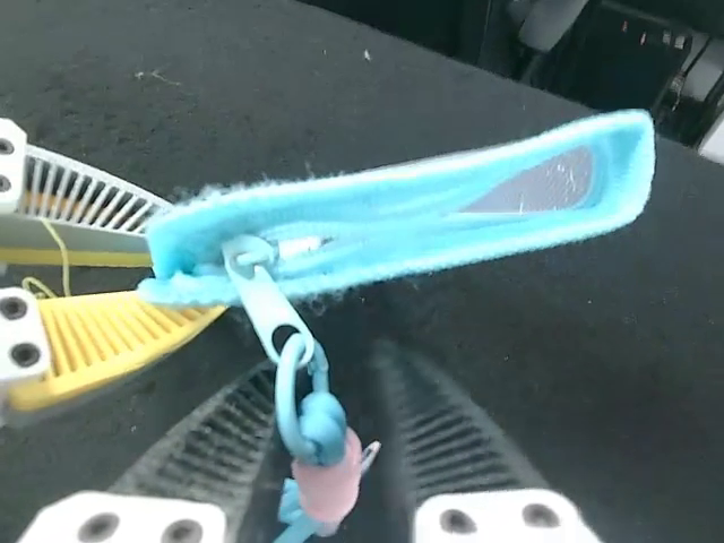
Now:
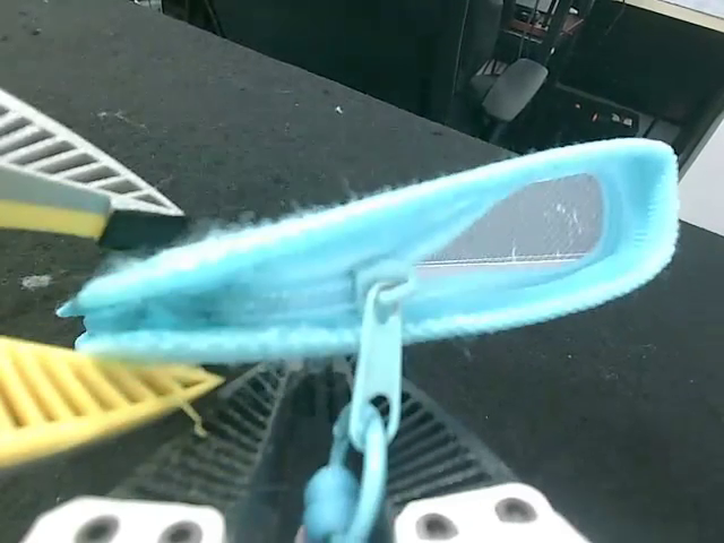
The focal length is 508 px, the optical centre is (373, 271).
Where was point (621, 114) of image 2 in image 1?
[673, 33]
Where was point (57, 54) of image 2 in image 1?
[91, 11]
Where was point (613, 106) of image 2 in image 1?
[664, 24]
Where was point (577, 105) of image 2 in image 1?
[624, 27]
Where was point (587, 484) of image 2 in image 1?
[599, 418]
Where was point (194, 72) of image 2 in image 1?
[222, 23]
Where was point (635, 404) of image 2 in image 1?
[651, 345]
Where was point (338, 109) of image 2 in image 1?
[367, 54]
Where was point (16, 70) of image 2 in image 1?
[54, 30]
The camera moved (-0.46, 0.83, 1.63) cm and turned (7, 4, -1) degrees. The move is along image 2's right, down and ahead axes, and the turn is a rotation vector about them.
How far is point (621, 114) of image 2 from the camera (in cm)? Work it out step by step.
Match in image 1: (673, 33)
Lens distortion: small
With the camera's turn undone = (673, 33) rotated by (-7, -4, 1) degrees = (618, 116)
Shift in x = 618 − 621 = -3 px, too small to triangulate
Depth ≈ 148.5 cm
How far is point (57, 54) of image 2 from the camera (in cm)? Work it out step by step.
Match in image 1: (91, 11)
Lens distortion: small
With the camera's turn undone = (91, 11) rotated by (-7, -4, 1) degrees = (64, 71)
Shift in y = 71 − 54 = 17 px
Pixels from centre = 71 − 271 = -200 px
Depth = (focal length × move down − pixels from centre × move ahead) ÷ shift = (508 × 0.83 − (-200) × 1.63) ÷ 17 = (421.64 − (-326)) ÷ 17 = 747.64 ÷ 17 = 44.0 cm
